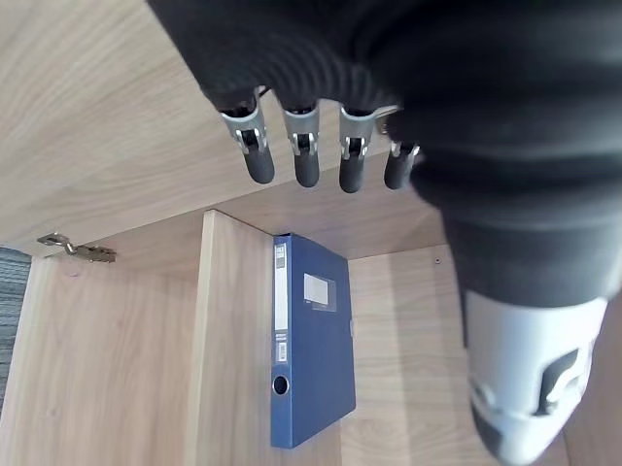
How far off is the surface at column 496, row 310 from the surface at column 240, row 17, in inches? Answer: Best guess: 3 in.
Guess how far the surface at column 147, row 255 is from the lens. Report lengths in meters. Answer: About 0.46 m.
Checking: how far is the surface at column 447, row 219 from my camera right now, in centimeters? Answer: The depth is 7 cm.
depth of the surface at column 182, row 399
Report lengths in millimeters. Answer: I'd estimate 596 mm.
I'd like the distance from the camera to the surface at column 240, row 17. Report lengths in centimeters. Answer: Approximately 6 cm.
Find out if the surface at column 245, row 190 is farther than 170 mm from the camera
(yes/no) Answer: yes
